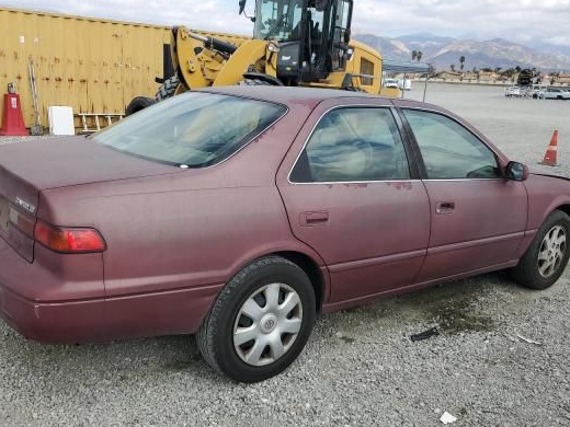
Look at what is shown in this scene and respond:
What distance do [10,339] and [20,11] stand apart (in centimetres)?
1046

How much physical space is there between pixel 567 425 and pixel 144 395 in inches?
85.0

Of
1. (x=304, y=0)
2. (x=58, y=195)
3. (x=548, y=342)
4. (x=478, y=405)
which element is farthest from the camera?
(x=304, y=0)

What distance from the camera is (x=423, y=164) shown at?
3.65 m

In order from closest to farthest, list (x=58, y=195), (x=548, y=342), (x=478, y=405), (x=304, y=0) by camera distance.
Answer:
(x=58, y=195) → (x=478, y=405) → (x=548, y=342) → (x=304, y=0)

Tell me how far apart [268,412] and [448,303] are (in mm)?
2030

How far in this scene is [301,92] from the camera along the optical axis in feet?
11.5

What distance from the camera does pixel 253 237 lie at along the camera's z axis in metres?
2.77

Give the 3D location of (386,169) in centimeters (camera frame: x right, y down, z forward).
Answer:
(62, -27, 347)

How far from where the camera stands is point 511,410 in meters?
2.96

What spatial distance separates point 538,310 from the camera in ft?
14.1

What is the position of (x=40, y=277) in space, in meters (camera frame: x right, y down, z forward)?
(-1.07, 0.28, 2.42)

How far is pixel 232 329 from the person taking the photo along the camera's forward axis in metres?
2.81

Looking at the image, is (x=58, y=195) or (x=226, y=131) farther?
(x=226, y=131)

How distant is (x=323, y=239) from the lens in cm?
305

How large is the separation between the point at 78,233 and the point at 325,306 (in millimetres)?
1502

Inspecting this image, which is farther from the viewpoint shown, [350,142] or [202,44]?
[202,44]

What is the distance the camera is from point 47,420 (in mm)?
2553

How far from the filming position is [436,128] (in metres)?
3.88

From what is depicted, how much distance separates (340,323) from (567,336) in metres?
1.56

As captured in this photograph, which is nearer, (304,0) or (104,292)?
(104,292)

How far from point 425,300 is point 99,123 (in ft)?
34.4

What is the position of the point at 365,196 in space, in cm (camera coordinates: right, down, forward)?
(46, -10, 326)
